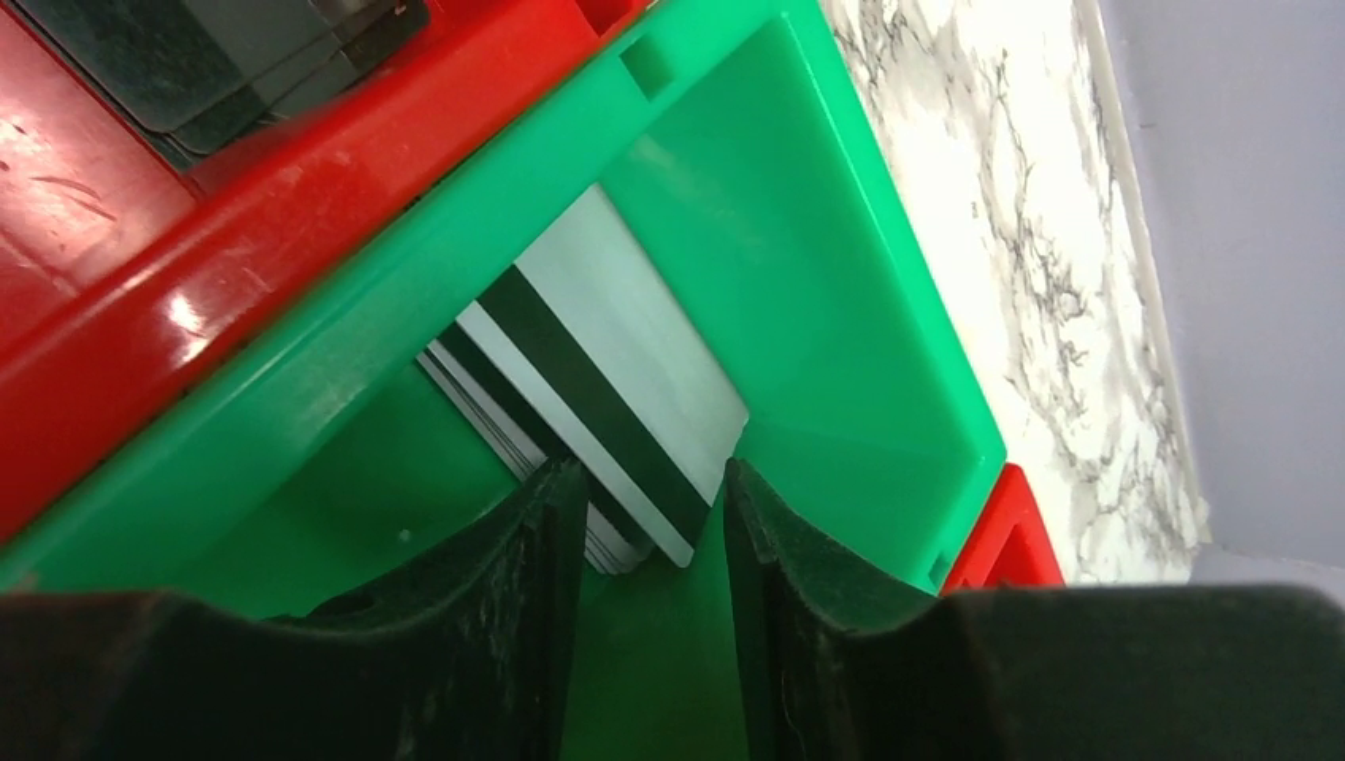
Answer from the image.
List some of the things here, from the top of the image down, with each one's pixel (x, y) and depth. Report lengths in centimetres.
- green plastic bin: [735, 141]; 12.0 cm
- red plastic bin: [127, 278]; 6.4 cm
- white black striped card: [581, 347]; 15.7 cm
- red plastic bin: [1009, 544]; 15.3 cm

